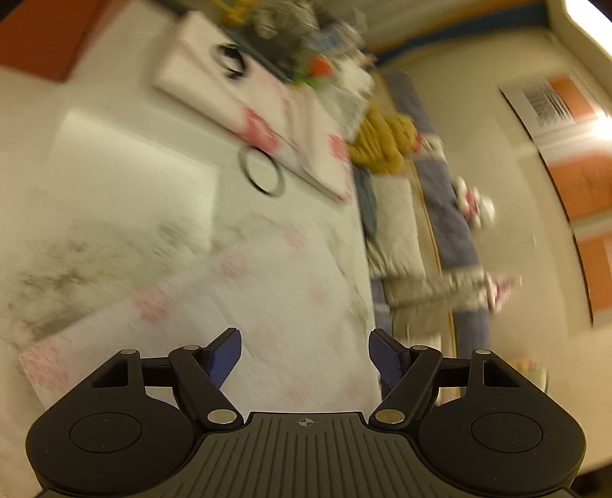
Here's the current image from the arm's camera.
### Point <441, 301> or point <290, 49>, which one's closer?
Point <290, 49>.

### Camera distance of point <282, 68>?
326 millimetres.

### Compute the depth of the marble table at <115, 184> in camera coordinates.
139 millimetres.

